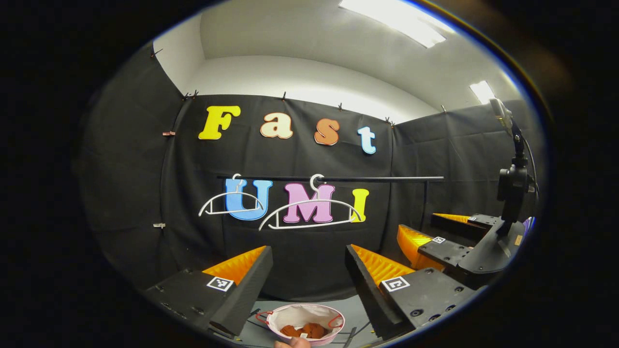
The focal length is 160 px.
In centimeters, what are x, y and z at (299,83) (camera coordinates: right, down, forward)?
(-9.7, -111.0, 134.9)

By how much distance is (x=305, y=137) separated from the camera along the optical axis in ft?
3.716

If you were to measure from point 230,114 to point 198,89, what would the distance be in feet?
2.196

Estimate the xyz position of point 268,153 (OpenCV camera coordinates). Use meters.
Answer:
(-0.283, -0.180, 1.051)

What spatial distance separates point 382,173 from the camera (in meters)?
1.267

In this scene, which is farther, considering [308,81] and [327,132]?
[308,81]

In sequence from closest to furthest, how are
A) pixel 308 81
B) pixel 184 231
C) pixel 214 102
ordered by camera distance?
1. pixel 184 231
2. pixel 214 102
3. pixel 308 81

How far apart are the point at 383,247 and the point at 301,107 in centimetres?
157.9

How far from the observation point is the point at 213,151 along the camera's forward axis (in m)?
0.931

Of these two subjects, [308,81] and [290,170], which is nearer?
[290,170]

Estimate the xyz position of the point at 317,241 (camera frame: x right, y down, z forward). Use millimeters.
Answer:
(65, 527, 1006)

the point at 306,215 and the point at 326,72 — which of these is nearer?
the point at 306,215

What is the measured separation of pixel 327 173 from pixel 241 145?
0.664 m

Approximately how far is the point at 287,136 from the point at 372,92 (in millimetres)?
1401

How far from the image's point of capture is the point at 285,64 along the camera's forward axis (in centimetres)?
135.5

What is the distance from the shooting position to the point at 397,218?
3.729 ft

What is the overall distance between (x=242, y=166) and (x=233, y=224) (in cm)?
45.2

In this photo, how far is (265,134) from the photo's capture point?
1.063 m

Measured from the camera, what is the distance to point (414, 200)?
102.2 centimetres

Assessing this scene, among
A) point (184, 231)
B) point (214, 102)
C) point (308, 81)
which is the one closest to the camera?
point (184, 231)

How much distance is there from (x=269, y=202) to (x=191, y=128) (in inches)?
35.20

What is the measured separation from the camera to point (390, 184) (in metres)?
1.276

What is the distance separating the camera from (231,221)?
0.874 meters
